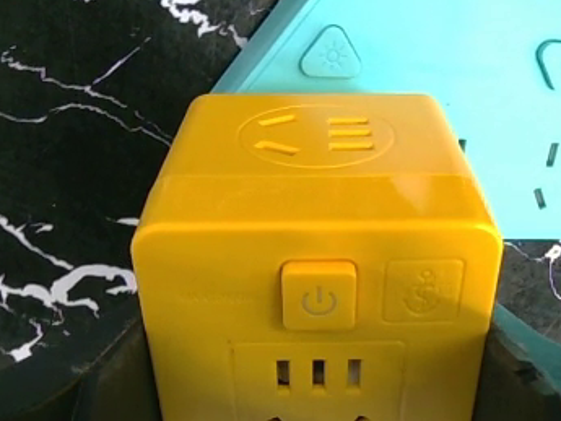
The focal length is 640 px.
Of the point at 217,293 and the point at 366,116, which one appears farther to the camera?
the point at 366,116

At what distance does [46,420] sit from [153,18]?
5.90 inches

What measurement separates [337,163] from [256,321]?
0.031 metres

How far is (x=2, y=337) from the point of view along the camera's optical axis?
21.3cm

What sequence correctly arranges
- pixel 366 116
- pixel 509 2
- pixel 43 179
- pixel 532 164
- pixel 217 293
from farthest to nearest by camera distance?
pixel 43 179 → pixel 532 164 → pixel 509 2 → pixel 366 116 → pixel 217 293

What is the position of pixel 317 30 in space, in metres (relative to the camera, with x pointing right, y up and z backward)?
(0.010, 0.046, -0.163)

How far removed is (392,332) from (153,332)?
1.59 inches

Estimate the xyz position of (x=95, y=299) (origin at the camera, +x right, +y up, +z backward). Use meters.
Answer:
(-0.061, -0.030, -0.214)

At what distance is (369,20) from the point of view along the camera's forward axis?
162 mm

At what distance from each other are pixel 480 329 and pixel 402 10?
0.092 metres

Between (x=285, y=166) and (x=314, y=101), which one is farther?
(x=314, y=101)

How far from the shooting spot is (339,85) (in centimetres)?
16.9

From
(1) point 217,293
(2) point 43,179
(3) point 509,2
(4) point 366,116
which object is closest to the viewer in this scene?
(1) point 217,293

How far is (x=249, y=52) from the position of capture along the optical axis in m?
0.179

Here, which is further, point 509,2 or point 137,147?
point 137,147

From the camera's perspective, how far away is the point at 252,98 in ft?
0.467

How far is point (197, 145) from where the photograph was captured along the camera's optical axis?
0.397 feet

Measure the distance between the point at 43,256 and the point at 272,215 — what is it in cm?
13.4

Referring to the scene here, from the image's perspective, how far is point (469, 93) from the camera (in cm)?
17.2

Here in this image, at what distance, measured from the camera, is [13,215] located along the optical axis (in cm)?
20.6

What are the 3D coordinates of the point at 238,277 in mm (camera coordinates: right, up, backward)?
(-6, -10, -101)

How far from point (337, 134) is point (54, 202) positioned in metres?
0.117

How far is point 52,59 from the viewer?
0.197 metres
